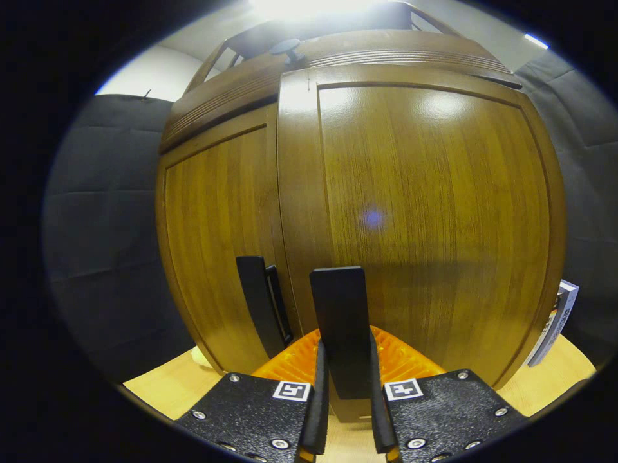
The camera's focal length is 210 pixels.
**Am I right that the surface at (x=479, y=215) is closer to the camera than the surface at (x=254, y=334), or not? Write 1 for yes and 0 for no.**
1

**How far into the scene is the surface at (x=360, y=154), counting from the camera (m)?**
0.117 m.

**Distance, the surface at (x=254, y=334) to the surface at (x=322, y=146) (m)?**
0.197 m.

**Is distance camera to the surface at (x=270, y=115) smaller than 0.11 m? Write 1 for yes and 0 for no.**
0

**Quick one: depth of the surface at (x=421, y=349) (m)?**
0.119 m.

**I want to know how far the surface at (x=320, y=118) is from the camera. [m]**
0.121 m.

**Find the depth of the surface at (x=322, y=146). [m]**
0.123 m.

